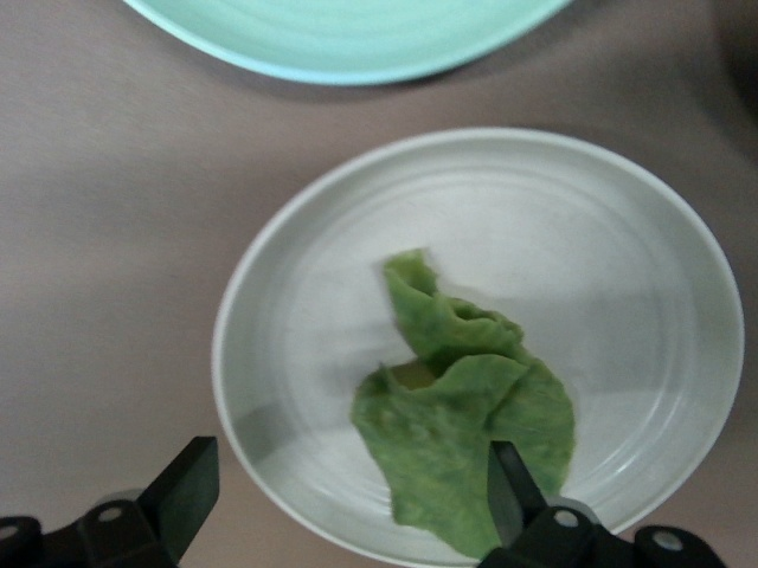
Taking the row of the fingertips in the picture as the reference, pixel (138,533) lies below it.
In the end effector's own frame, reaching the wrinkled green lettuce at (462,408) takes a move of 1.7 in right, 0.5 in up and 0.8 in forward.
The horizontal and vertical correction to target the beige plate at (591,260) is 3.5 in right and 2.8 in up.
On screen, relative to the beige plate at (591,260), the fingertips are lower.
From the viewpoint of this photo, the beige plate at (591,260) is 6.7 in away.
